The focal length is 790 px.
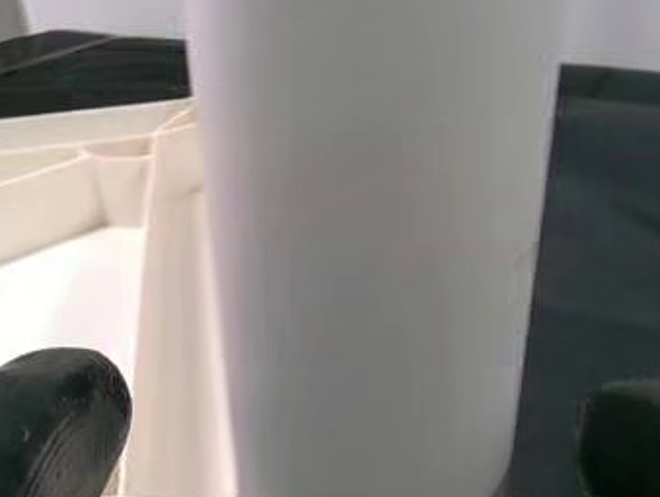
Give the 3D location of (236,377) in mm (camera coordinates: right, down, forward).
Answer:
(-10, 13, 80)

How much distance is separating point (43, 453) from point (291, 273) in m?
0.029

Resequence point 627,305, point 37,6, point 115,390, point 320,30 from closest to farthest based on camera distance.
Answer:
1. point 320,30
2. point 115,390
3. point 627,305
4. point 37,6

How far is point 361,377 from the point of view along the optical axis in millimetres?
70

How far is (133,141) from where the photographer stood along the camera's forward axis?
1.246 ft

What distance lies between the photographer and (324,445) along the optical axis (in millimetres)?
74

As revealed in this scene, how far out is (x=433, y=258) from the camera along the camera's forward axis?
0.221 ft

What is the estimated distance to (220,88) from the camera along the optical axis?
68mm

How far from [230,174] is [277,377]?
0.020 m

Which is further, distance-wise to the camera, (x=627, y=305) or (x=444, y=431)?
(x=627, y=305)

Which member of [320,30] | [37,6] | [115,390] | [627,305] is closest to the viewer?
[320,30]

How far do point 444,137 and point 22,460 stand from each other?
4.6 centimetres

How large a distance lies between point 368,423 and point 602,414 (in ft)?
0.112

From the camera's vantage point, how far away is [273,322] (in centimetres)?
7.2

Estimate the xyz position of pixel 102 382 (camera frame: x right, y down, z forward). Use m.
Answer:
(-0.027, 0.016, 0.089)

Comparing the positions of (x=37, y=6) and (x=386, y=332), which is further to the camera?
(x=37, y=6)

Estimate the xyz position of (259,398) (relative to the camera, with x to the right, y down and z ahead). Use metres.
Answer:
(-0.007, 0.015, 0.077)

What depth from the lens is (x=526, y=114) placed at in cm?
6.8

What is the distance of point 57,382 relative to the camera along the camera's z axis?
0.080 metres

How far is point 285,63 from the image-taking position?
63 mm

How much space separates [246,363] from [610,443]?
0.043 meters

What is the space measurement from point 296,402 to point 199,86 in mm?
30

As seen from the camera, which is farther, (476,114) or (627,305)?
(627,305)
